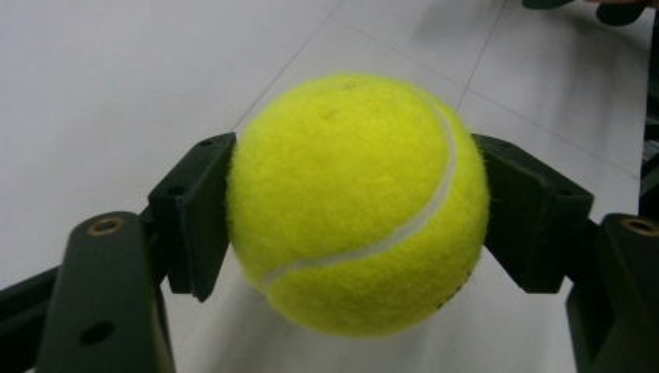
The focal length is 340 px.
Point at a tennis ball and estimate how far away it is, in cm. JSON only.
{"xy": [358, 198], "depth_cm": 5.5}
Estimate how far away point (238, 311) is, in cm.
12.7
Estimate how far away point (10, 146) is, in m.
0.139
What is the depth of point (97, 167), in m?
0.141
